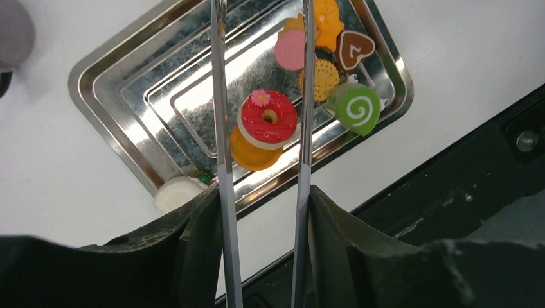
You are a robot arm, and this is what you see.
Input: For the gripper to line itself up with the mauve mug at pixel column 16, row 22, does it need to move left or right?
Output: left
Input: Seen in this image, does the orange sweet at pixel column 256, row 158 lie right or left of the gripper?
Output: left
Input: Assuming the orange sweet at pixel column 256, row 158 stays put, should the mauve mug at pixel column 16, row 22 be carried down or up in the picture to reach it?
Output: down
